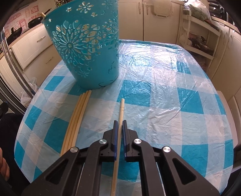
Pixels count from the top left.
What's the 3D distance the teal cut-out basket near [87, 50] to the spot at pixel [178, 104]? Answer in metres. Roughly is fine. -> ~0.17 metres
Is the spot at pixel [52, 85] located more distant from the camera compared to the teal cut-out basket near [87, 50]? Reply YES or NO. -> YES
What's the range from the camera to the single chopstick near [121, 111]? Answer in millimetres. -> ~141 millimetres
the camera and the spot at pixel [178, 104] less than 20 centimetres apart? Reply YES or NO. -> YES
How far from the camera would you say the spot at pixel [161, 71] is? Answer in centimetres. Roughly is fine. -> ~19 centimetres
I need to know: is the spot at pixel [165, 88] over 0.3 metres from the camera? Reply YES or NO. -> NO
